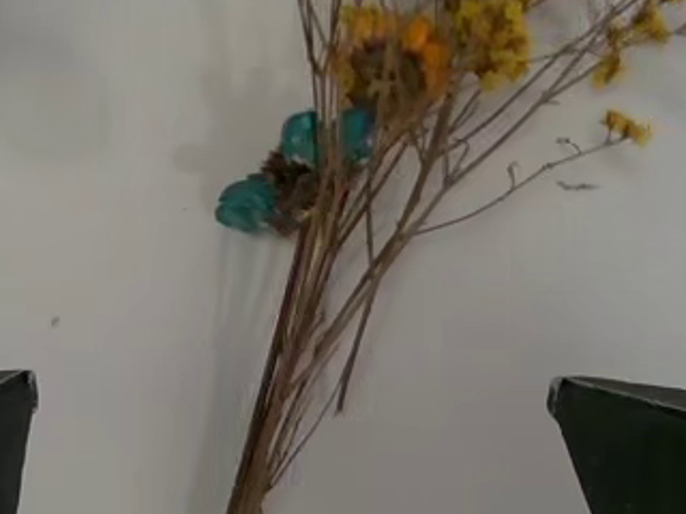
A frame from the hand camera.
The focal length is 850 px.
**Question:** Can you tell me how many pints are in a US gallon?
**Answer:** There are 8 US pints in a US gallon.

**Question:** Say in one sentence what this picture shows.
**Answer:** A bunch of dried flowers with long brown stems lies on a pale surface, with two dark gripper fingers at the lower edges of the view.

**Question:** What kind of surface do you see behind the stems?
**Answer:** A plain, whitish surface

**Question:** Tell me the distance between the camera and the spot at pixel 397,225. Give it in cm. Number only.
**Answer:** 28.5

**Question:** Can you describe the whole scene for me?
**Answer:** I see a bunch of dried flowers on a plain whitish surface, its thin brown stems running down to the bottom of the view. The blooms are yellow, orange and teal, and one thin sprig branches off to the right. The dark fingers of my gripper show at the lower left and lower right.

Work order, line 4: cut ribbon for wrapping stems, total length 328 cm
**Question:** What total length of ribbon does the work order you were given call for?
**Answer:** The work order calls for 328 cm of ribbon.

